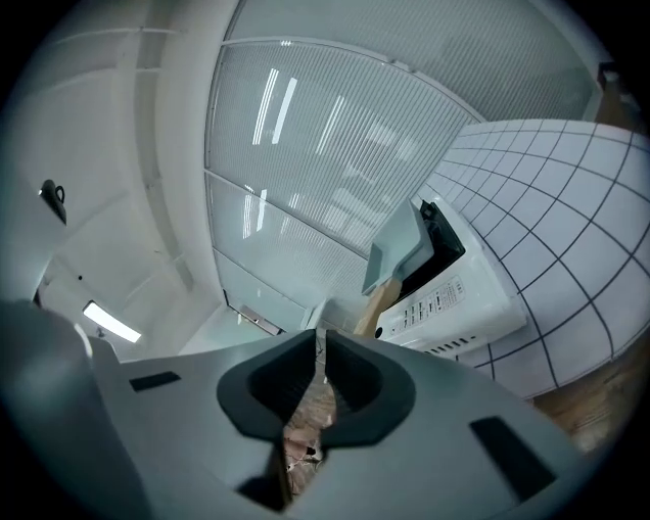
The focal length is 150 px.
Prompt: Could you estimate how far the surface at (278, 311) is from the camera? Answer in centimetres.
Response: About 220.6 centimetres.

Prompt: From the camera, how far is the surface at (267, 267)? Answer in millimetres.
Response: 1596 millimetres, roughly.

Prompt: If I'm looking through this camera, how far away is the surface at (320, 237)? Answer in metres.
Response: 1.141 metres from the camera.

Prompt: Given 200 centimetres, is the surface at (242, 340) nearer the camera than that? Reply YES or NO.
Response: NO

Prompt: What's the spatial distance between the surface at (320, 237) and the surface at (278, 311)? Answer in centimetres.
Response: Estimated: 156.2 centimetres.

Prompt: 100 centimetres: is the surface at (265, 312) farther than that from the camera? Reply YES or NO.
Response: YES

